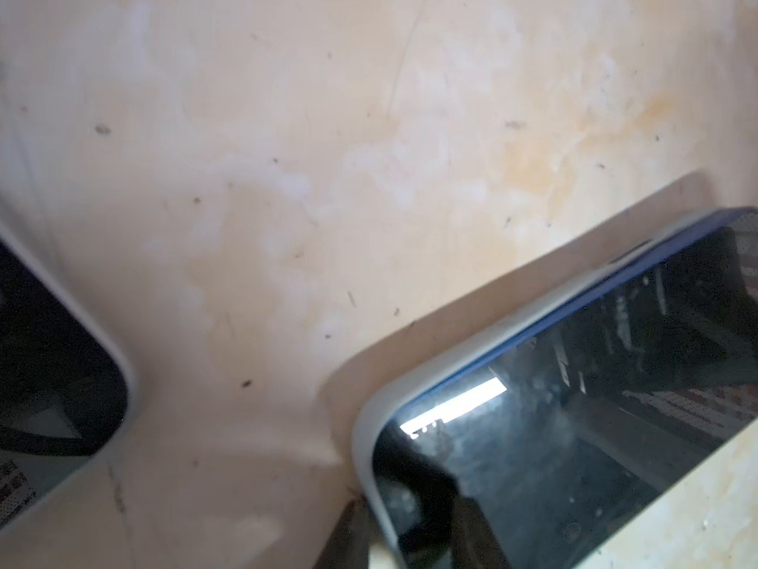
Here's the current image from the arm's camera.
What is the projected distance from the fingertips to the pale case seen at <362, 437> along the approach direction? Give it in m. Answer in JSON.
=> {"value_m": 0.006}
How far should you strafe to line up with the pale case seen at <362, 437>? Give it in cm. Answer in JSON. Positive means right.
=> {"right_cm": -1.0}
